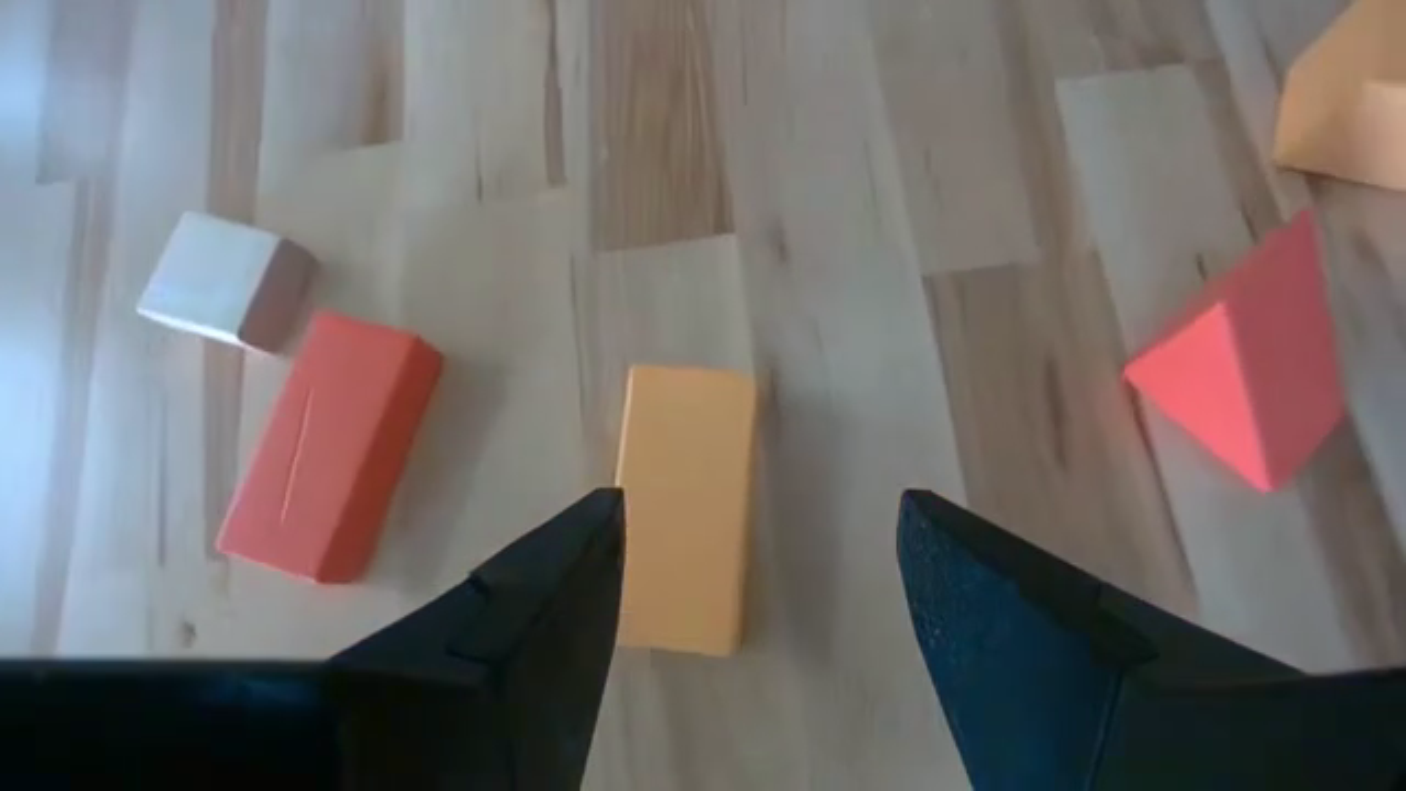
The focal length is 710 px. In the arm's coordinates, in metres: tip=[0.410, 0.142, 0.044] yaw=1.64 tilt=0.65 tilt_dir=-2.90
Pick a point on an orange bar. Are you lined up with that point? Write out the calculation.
Orange bar: pixel (686, 506)
Where the gripper would land, going straight down: (785, 555)
Gap right in the picture: about -0.020 m
Gap up in the picture: about 0.009 m
Picture right, in the arm's axes = (cos(yaw), sin(yaw)) = (cos(1.64), sin(1.64)) = (-0.069, 0.998)
Picture up, in the arm's axes = (-sin(yaw), cos(yaw)) = (-0.998, -0.069)
Move = gap right * picture right + gap up * picture up = -0.020 * (-0.069, 0.998) + 0.009 * (-0.998, -0.069) = (-0.008, -0.021) m
Goal = tip + move = (0.410, 0.142) + (-0.008, -0.021) = (0.402, 0.121) m
Distance to move = sqrt((-0.008)^2 + (-0.021)^2) = 0.022 m
Lined up (within 0.02 m)? 0.022 >= 0.02, so no
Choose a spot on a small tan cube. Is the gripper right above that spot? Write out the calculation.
Small tan cube: pixel (227, 282)
Where the gripper would land, going straight down: (785, 555)
Gap right in the picture: about -0.140 m
Gap up in the picture: about 0.068 m
Picture right, in the arm's axes = (cos(yaw), sin(yaw)) = (cos(1.64), sin(1.64)) = (-0.069, 0.998)
Picture up, in the arm's axes = (-sin(yaw), cos(yaw)) = (-0.998, -0.069)
Move = gap right * picture right + gap up * picture up = -0.140 * (-0.069, 0.998) + 0.068 * (-0.998, -0.069) = (-0.058, -0.144) m
Goal = tip + move = (0.410, 0.142) + (-0.058, -0.144) = (0.352, -0.002) m
Distance to move = sqrt((-0.058)^2 + (-0.144)^2) = 0.155 m
Lined up (within 0.02 m)? 0.155 >= 0.02, so no
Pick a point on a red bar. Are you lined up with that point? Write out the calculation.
Red bar: pixel (330, 444)
Where the gripper would land, going straight down: (785, 555)
Gap right in the picture: about -0.105 m
Gap up in the picture: about 0.024 m
Picture right, in the arm's axes = (cos(yaw), sin(yaw)) = (cos(1.64), sin(1.64)) = (-0.069, 0.998)
Picture up, in the arm's axes = (-sin(yaw), cos(yaw)) = (-0.998, -0.069)
Move = gap right * picture right + gap up * picture up = -0.105 * (-0.069, 0.998) + 0.024 * (-0.998, -0.069) = (-0.017, -0.106) m
Goal = tip + move = (0.410, 0.142) + (-0.017, -0.106) = (0.393, 0.036) m
Distance to move = sqrt((-0.017)^2 + (-0.106)^2) = 0.107 m
Lined up (within 0.02 m)? 0.107 >= 0.02, so no
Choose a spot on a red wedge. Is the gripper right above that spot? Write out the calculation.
Red wedge: pixel (1244, 374)
Where the gripper would land, going straight down: (785, 555)
Gap right in the picture: about 0.090 m
Gap up in the picture: about 0.031 m
Picture right, in the arm's axes = (cos(yaw), sin(yaw)) = (cos(1.64), sin(1.64)) = (-0.069, 0.998)
Picture up, in the arm's axes = (-sin(yaw), cos(yaw)) = (-0.998, -0.069)
Move = gap right * picture right + gap up * picture up = 0.090 * (-0.069, 0.998) + 0.031 * (-0.998, -0.069) = (-0.037, 0.088) m
Goal = tip + move = (0.410, 0.142) + (-0.037, 0.088) = (0.373, 0.230) m
Distance to move = sqrt((-0.037)^2 + 0.088^2) = 0.095 m
Lined up (within 0.02 m)? 0.095 >= 0.02, so no
